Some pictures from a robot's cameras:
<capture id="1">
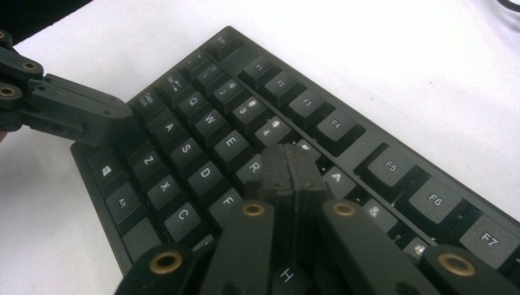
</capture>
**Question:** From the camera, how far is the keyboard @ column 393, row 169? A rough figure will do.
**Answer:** 105 mm

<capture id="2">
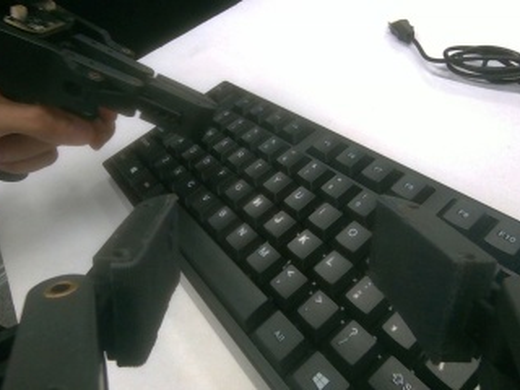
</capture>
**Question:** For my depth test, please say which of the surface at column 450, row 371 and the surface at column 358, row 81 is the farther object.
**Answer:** the surface at column 358, row 81

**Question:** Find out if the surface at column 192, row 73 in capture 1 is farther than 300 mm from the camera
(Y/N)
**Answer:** N

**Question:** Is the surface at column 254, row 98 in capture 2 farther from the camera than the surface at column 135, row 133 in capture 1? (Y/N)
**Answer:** Y

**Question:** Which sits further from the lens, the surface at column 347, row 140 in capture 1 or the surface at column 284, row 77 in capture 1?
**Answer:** the surface at column 284, row 77 in capture 1

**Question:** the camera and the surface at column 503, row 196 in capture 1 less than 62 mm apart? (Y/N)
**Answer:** N

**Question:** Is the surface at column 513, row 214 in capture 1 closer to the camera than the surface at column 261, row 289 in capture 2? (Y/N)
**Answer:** Y

